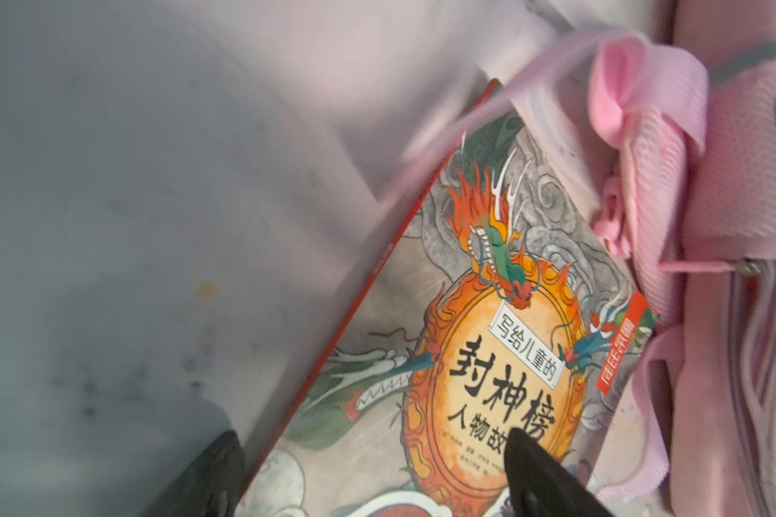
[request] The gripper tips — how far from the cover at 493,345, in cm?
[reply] About 6.5 centimeters.
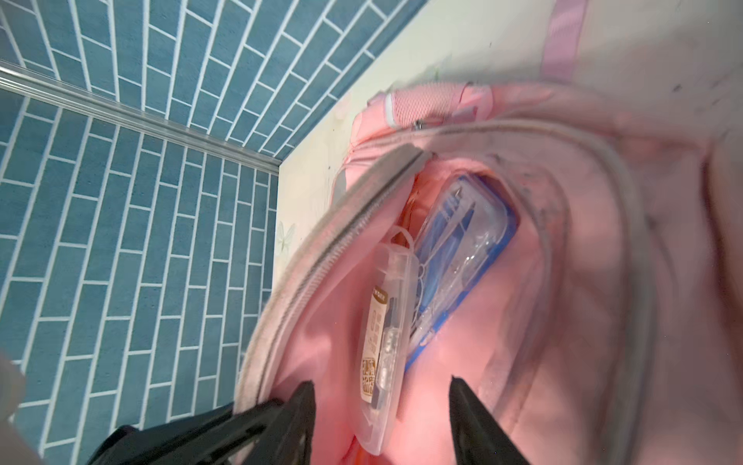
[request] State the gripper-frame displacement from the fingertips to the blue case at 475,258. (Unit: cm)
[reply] About 6.1 centimeters right, 0.9 centimeters up and 7.6 centimeters forward.
